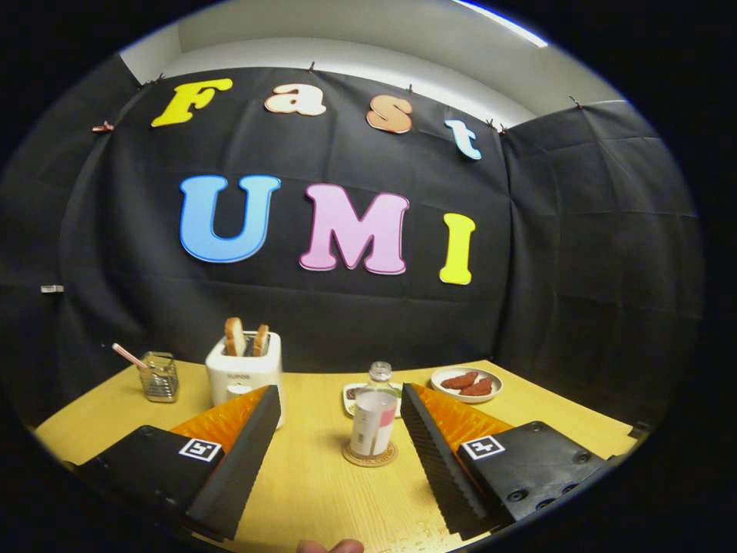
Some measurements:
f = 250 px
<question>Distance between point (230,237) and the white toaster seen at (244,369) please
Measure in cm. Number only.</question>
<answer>47.6</answer>
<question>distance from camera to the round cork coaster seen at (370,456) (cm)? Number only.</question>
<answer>29.5</answer>
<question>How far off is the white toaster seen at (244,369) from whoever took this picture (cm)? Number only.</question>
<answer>32.2</answer>
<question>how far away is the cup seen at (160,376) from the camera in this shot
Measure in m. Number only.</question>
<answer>0.339</answer>
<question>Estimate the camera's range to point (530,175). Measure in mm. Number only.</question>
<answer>1069</answer>
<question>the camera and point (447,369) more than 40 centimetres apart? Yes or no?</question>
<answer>yes</answer>
